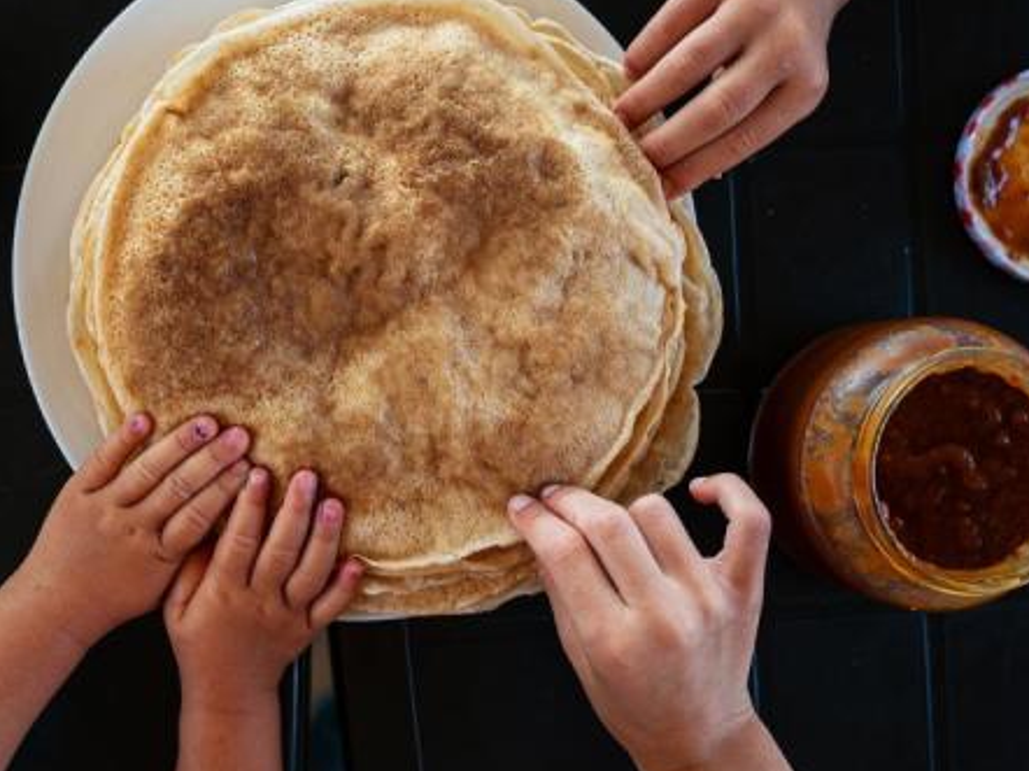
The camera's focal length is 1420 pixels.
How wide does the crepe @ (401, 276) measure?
22.1 cm
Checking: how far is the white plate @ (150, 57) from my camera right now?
54.1 cm
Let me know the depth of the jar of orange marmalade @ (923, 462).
53.4 cm
